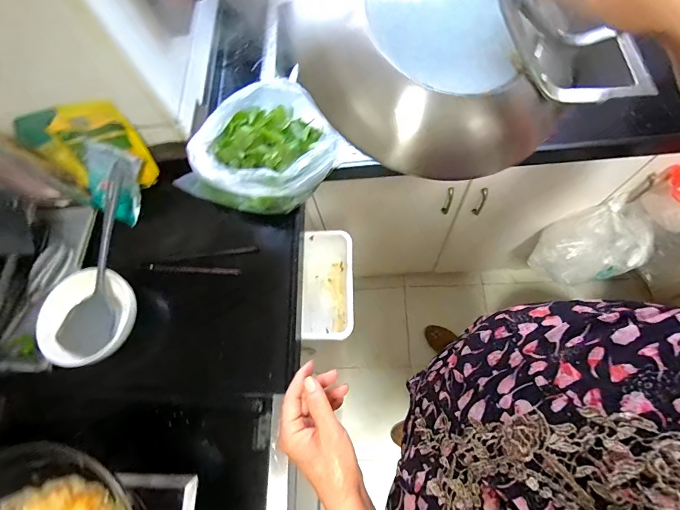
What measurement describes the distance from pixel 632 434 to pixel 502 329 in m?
0.121

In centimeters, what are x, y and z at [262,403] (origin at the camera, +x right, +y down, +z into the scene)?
(-11.9, 22.7, 53.8)

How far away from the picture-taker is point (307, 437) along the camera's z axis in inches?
13.87

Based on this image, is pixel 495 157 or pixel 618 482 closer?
pixel 618 482

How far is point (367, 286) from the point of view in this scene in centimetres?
132.3

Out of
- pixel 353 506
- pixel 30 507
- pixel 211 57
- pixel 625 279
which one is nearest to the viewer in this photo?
pixel 353 506

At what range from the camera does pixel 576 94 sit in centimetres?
34.1

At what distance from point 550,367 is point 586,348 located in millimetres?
27

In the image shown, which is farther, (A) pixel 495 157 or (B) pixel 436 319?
(B) pixel 436 319

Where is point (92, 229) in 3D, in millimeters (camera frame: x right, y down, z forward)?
(-461, -48, 661)

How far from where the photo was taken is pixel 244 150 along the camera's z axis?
60.8cm

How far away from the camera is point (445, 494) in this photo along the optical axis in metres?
0.265

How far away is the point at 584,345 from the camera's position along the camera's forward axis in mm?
245

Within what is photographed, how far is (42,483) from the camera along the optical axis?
1.430 feet

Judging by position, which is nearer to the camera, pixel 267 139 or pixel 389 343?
pixel 267 139

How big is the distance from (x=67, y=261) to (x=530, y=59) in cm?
76.7

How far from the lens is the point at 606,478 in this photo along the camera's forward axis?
18.6 centimetres

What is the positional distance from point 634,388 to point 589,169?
78.7cm

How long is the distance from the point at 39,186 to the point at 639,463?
0.850m

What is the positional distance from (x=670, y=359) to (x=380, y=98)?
1.047 ft

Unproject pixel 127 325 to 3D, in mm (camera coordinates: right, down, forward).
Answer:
(-353, 118, 590)

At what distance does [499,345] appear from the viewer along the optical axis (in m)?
0.299

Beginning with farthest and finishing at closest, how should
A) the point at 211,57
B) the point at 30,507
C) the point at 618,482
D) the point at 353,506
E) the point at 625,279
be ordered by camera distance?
the point at 625,279
the point at 211,57
the point at 30,507
the point at 353,506
the point at 618,482
